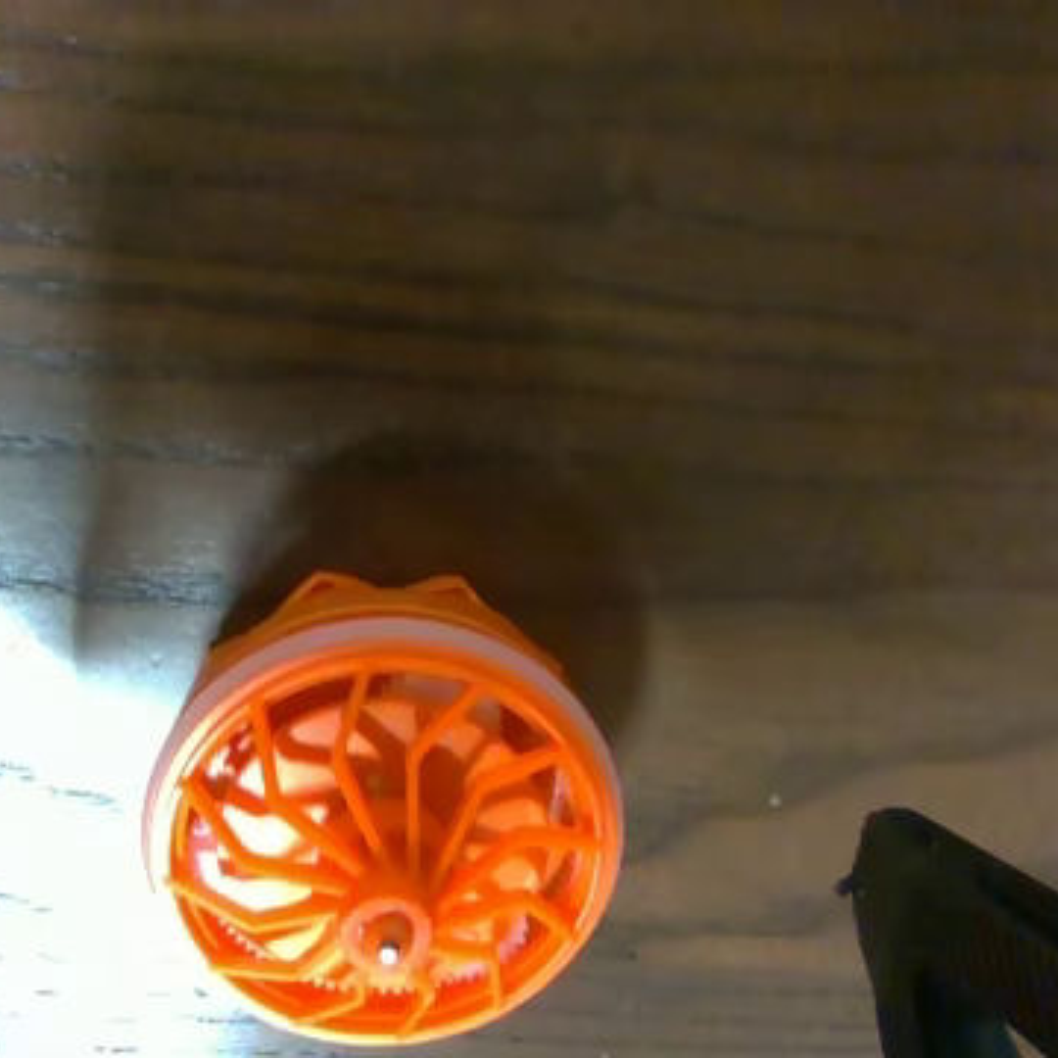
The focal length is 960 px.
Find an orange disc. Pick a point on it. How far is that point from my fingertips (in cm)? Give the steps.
Where the fingertips would meet: at (395, 875), depth ≈ 9.5 cm
Orange disc: at (383, 809), depth ≈ 9.9 cm
Forward = object depth − fingertip depth = 9.9 − 9.5 = 0.4 cm
Right of the fingertips ≈ -0.1 cm
Down from the fingertips ≈ -0.5 cm
Distance = √(forward² + right² + down²) = √(0.4² + (-0.1)² + (-0.5)²) = 0.6 cm
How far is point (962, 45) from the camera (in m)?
0.104
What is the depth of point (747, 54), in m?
0.104
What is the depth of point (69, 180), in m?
0.105
